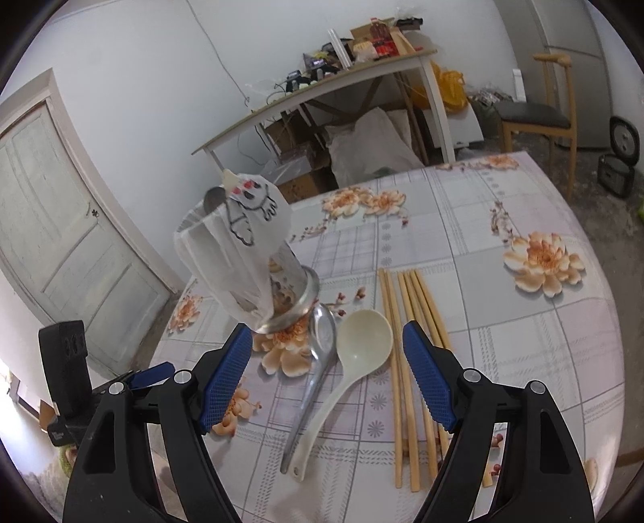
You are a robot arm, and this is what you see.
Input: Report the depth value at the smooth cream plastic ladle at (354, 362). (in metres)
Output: 0.225 metres
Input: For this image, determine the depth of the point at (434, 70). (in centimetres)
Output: 122.9 centimetres
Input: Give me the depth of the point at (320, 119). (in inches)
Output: 73.2 inches
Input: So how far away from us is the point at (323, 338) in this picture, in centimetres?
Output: 24.4 centimetres
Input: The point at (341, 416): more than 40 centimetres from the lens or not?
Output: no
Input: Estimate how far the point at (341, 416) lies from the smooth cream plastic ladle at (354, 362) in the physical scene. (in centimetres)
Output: 5.5 centimetres
